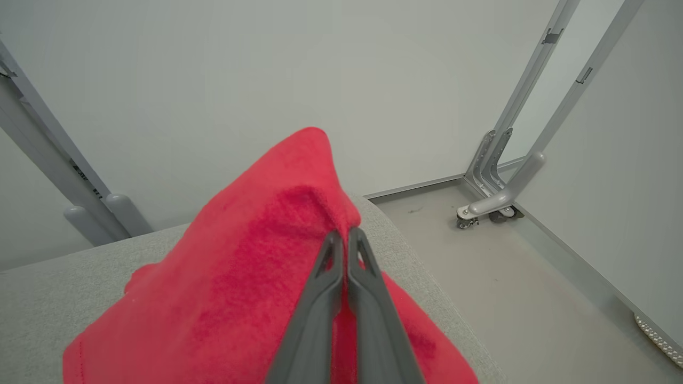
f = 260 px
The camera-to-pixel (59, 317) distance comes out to 214 millimeters.
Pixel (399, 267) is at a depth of 289 millimeters.
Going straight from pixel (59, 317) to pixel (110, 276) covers 47 millimeters.
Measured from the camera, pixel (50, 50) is 275 millimeters away.
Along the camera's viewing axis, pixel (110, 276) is 247 millimeters out.
